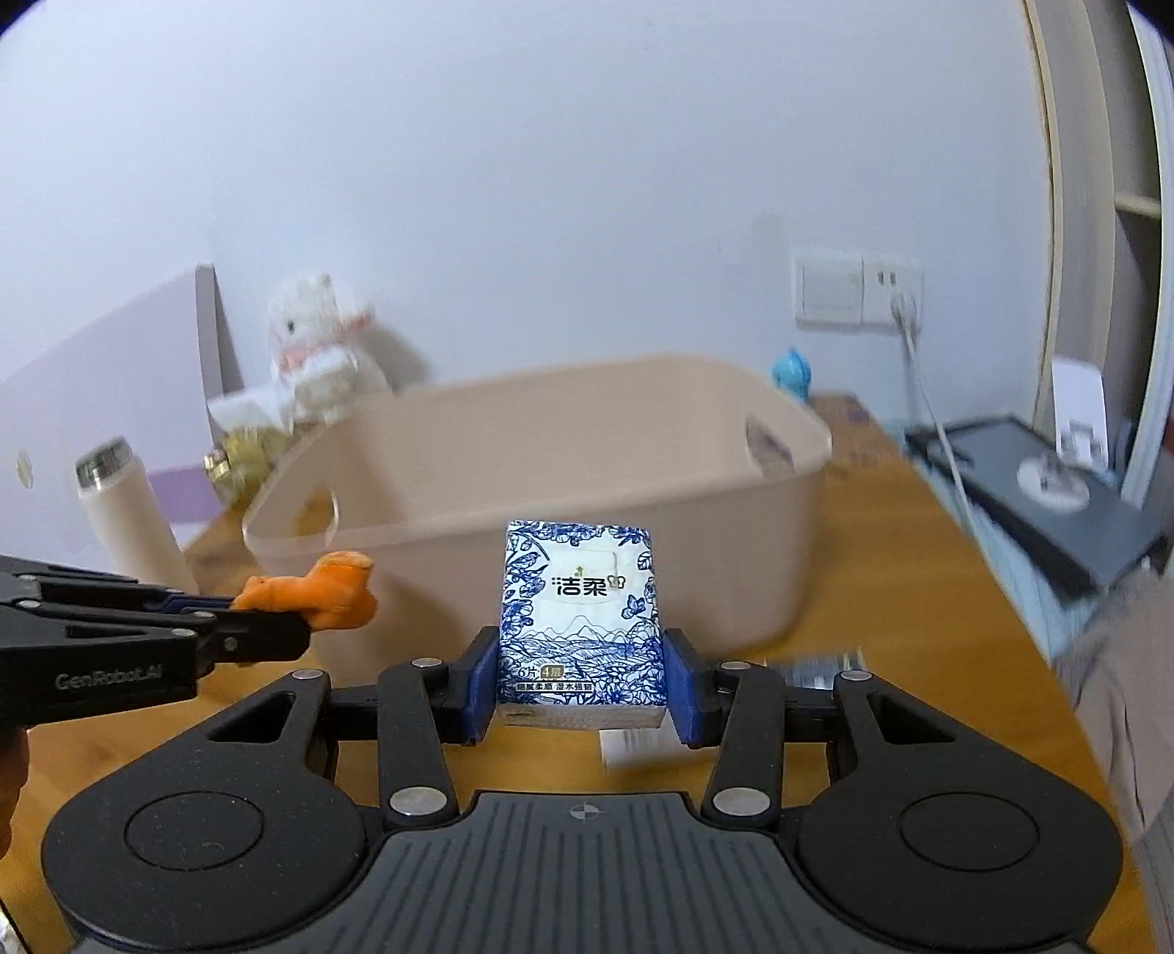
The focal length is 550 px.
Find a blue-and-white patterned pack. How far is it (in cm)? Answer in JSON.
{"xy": [580, 660], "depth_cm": 12.4}
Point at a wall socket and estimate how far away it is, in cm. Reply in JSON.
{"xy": [886, 273], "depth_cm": 51.3}
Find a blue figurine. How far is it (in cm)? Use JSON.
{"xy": [789, 372], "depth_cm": 52.3}
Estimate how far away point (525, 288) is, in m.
0.584
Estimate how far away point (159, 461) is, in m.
0.653
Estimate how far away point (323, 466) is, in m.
0.325
